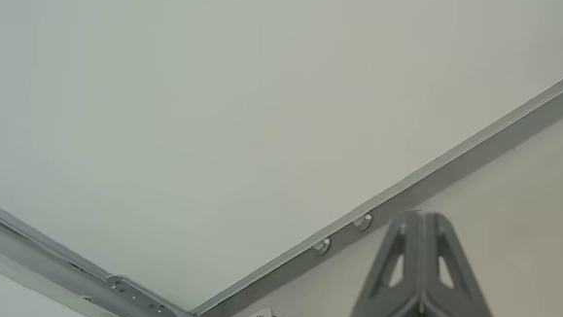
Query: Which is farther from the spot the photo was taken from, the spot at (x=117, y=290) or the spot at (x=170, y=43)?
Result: spot at (x=117, y=290)
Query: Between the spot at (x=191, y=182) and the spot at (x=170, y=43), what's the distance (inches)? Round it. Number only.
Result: 9
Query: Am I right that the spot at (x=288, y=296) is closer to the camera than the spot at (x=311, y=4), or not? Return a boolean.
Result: false
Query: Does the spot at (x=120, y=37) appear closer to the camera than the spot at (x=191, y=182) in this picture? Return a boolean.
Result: true
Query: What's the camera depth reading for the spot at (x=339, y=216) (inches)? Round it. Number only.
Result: 33
